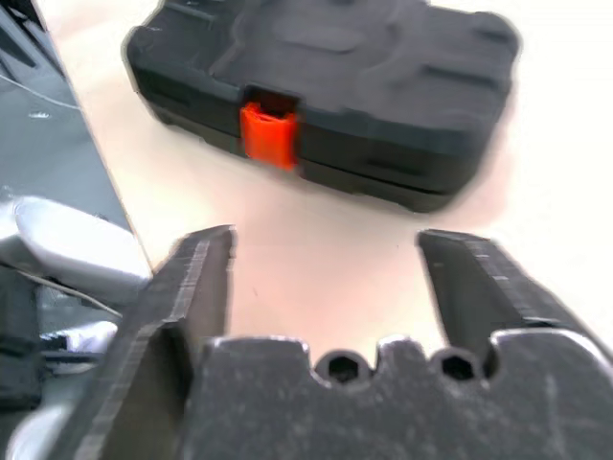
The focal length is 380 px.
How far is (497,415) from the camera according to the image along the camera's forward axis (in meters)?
0.050

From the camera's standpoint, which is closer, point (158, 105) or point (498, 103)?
point (498, 103)

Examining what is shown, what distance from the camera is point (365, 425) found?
4.9cm

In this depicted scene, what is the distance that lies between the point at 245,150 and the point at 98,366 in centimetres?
17.5

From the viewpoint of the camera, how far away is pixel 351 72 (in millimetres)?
202

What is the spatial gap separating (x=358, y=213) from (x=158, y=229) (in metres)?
0.122

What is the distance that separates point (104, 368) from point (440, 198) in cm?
17.6

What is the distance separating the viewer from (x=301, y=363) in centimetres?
5.7

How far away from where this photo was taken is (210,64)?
0.704 feet

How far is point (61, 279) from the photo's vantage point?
434 mm

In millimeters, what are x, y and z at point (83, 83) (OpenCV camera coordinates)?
(-177, -114, 305)

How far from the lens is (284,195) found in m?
0.235

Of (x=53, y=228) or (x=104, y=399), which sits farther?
(x=53, y=228)

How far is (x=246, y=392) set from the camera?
5.3 cm

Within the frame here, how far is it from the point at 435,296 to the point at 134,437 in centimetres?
7.5

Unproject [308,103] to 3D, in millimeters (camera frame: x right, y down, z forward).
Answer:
(2, -61, 191)

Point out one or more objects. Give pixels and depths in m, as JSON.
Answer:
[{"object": "latch", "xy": [266, 134], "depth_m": 0.203}]

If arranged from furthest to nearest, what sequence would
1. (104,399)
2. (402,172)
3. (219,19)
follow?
(219,19)
(402,172)
(104,399)
